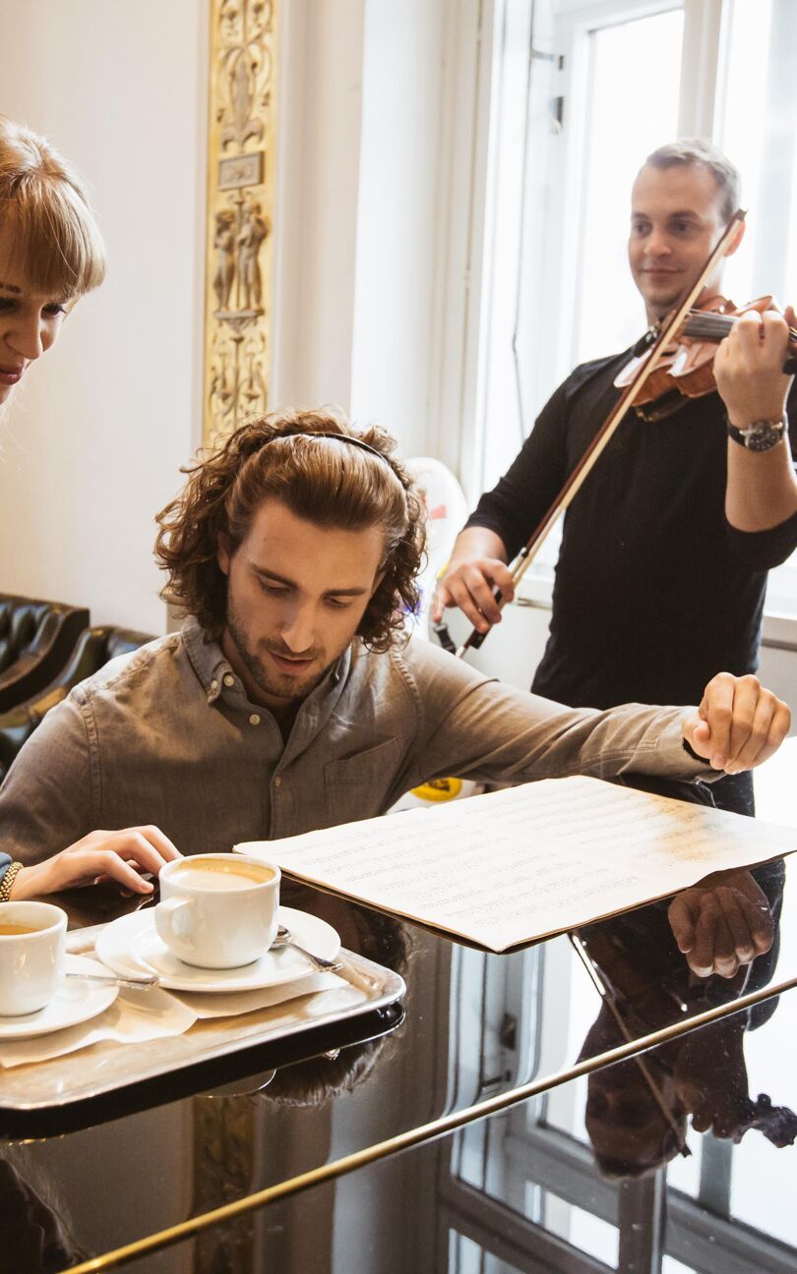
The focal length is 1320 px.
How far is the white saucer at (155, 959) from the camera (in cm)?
89.6
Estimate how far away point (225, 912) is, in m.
0.872
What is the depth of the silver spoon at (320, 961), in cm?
90.0
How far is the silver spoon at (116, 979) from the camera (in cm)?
84.4
